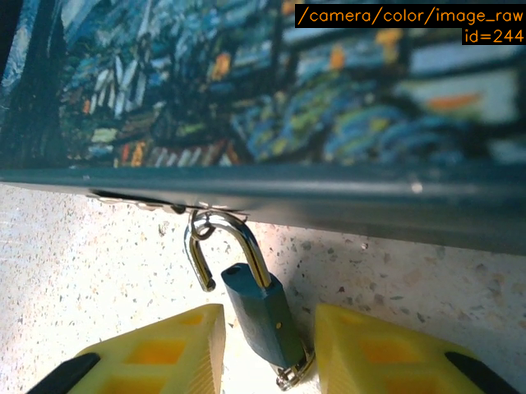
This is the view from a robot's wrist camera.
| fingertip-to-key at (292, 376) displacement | right 8 millimetres, down 24 millimetres, back 1 millimetre |
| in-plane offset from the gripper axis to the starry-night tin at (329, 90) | right 4 millimetres, up 68 millimetres |
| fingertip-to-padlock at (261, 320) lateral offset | left 2 millimetres |
